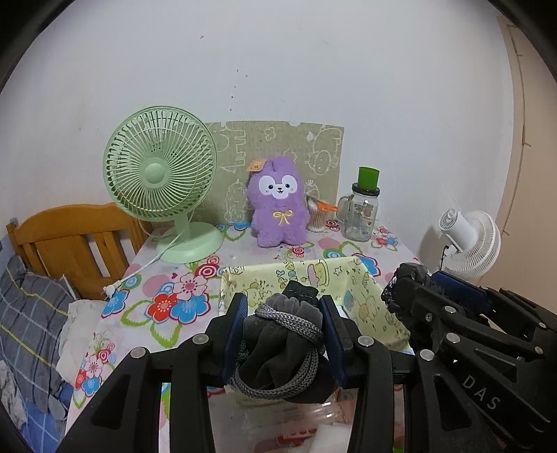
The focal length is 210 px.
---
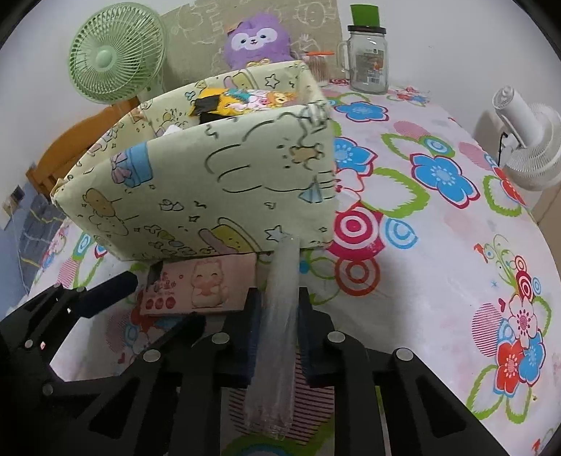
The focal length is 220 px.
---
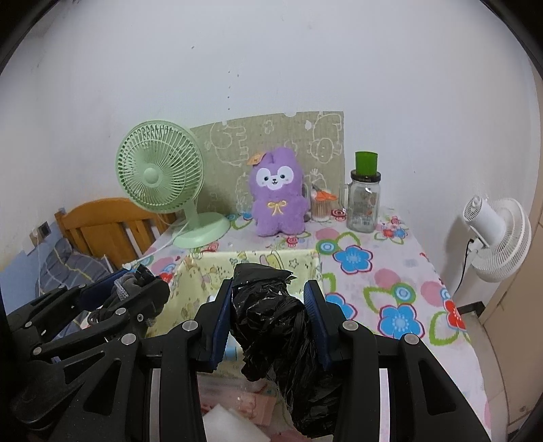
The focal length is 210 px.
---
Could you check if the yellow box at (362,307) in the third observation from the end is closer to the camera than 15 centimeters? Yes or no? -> No.
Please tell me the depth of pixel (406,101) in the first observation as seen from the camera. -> Close to 47.3 centimeters.
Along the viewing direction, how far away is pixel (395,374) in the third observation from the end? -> The camera is 5.9 centimeters from pixel (395,374) in the third observation from the end.
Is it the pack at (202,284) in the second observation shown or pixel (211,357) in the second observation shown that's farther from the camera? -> The pack at (202,284) in the second observation shown, I'd say.
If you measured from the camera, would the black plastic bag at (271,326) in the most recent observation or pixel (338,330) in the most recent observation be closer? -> Pixel (338,330) in the most recent observation sits closer.
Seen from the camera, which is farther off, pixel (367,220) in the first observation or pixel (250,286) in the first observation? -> Looks like pixel (367,220) in the first observation.
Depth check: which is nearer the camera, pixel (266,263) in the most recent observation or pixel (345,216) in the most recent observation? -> Closer: pixel (266,263) in the most recent observation
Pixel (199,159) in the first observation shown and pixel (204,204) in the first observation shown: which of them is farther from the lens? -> Pixel (204,204) in the first observation shown is the farther one.
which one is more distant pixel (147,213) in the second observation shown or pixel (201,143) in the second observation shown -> That's pixel (147,213) in the second observation shown.
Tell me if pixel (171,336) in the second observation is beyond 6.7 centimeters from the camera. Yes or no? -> Yes.
